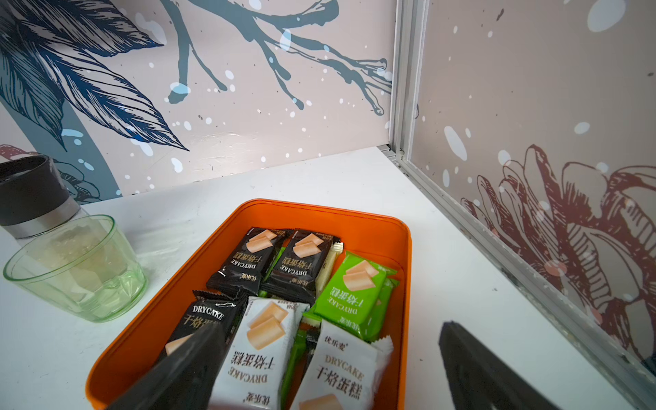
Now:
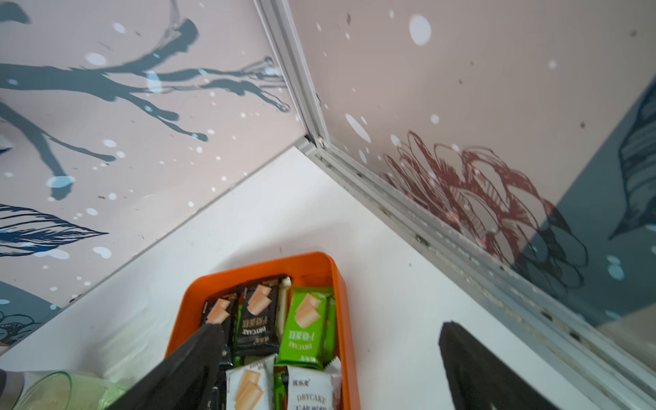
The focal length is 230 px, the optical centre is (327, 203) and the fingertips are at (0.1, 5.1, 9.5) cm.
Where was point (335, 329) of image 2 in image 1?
[386, 312]
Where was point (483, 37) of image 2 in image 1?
out of view
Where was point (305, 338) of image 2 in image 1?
[351, 302]
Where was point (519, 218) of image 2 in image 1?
out of view
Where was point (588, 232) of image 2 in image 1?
out of view
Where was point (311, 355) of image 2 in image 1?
[354, 321]
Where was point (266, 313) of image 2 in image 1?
[311, 260]
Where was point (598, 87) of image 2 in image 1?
out of view
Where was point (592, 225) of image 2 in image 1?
out of view
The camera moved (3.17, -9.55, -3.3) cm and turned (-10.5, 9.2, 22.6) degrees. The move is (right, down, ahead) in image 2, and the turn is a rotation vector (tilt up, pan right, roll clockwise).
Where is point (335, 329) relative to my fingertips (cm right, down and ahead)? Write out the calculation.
Match in image 1: (386, 312)
Lens distortion: small
Corrected for the turn = (386, 312) rotated by (10.5, -9.2, -22.6) degrees = (372, 241)
Disparity in y = 241 − 329 = -88 px
Pixels from centre = 241 − 203 = 38 px
Depth = (focal length × move down − pixels from centre × move ahead) ÷ disparity = (230 × (-9.55) − 38 × (-3.3)) ÷ (-88) = (-2196.5 − (-125.4)) ÷ (-88) = -2071.1 ÷ (-88) = 23.5 cm
Right of the camera ≈ 0.8 cm
Down from the camera ≈ 12.0 cm
From the fingertips = (right, down, depth) − fingertips = (0.8, 12.0, 23.5) − (0.1, 5.1, 9.5) = (0.7, 6.9, 14.0) cm
Between the fingers? no
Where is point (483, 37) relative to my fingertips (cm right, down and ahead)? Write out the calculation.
Match in image 1: out of view, so can't triangulate
Depth ≈ 17.5 cm
Right of the camera ≈ 11.9 cm
Down from the camera ≈ -11.8 cm
From the fingertips = (right, down, depth) − fingertips = (11.9, -11.8, 17.5) − (0.1, 5.1, 9.5) = (11.8, -16.9, 8.0) cm
Between the fingers? no
